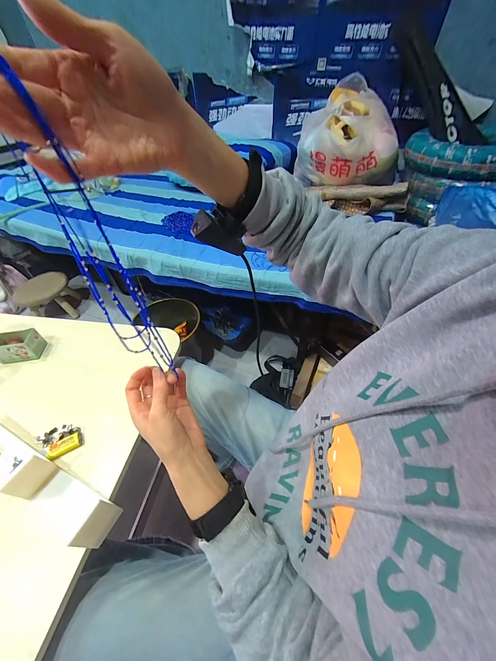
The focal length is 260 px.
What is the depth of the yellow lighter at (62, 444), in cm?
40.2
